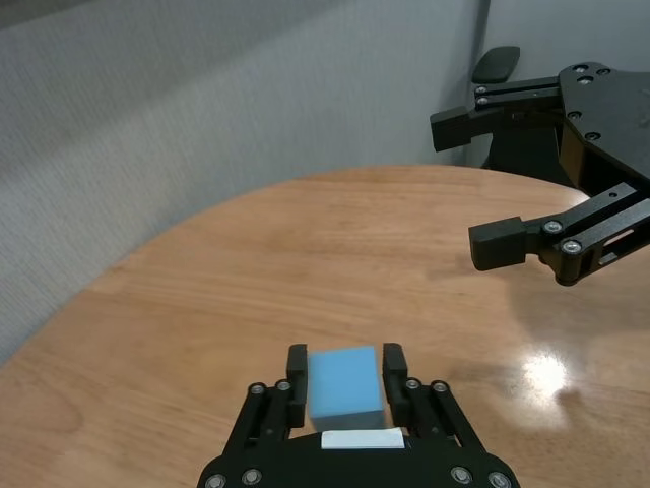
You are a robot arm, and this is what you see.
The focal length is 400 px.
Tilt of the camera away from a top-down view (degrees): 49°
